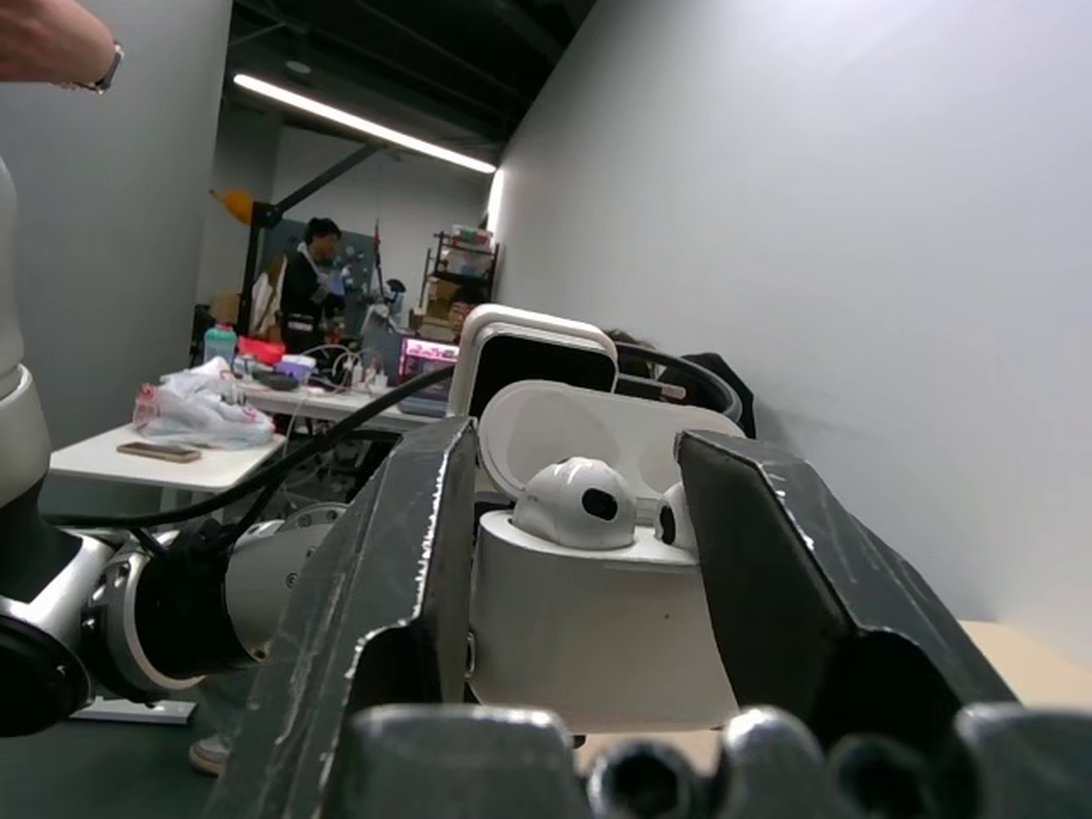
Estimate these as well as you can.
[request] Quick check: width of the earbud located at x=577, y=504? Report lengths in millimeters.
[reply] 20 mm.
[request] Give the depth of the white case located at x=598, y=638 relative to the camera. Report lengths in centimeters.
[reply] 10.1 cm.
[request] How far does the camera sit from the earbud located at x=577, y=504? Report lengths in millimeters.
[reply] 109 mm.
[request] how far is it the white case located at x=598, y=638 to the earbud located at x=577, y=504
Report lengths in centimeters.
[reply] 2.1 cm.
